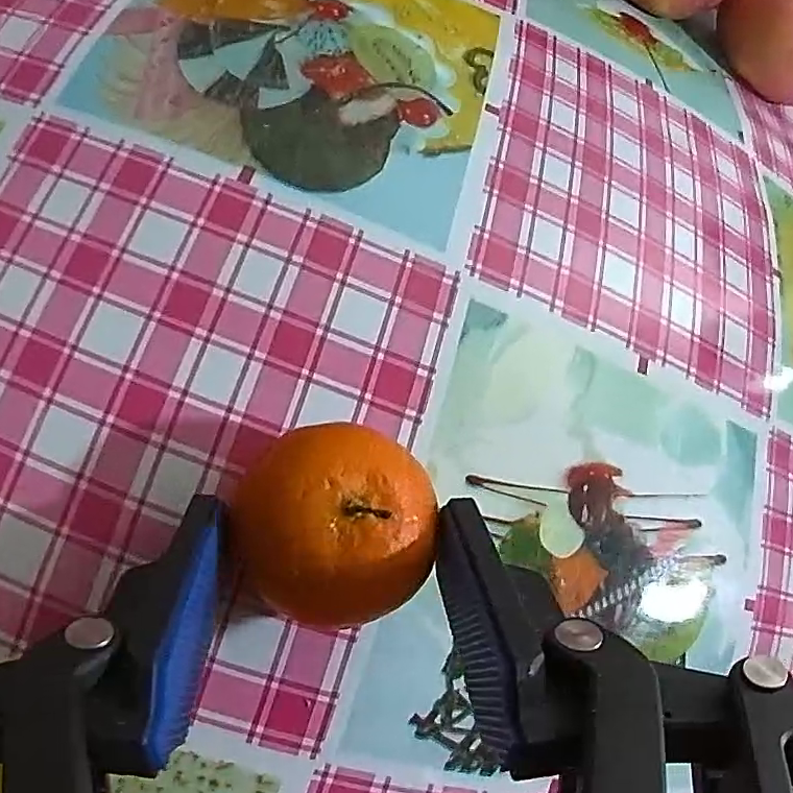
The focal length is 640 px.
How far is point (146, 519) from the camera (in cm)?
12.8
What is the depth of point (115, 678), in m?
0.07
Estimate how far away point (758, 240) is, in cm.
20.6
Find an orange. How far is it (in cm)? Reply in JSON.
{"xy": [335, 510], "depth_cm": 10.5}
